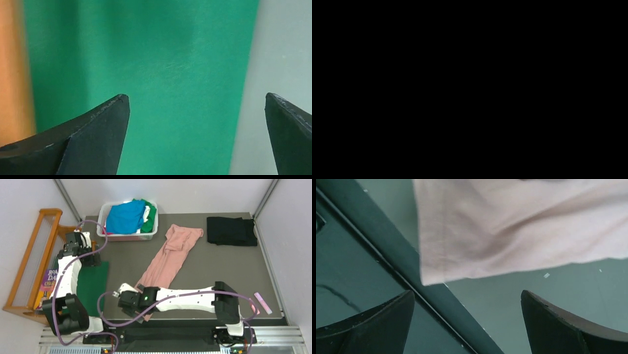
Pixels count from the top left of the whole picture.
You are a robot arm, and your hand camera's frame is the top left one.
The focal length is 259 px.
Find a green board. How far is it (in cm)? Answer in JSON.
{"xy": [144, 73], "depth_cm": 24.4}
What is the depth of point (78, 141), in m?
0.088
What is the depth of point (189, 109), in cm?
26.5
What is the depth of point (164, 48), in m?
0.239
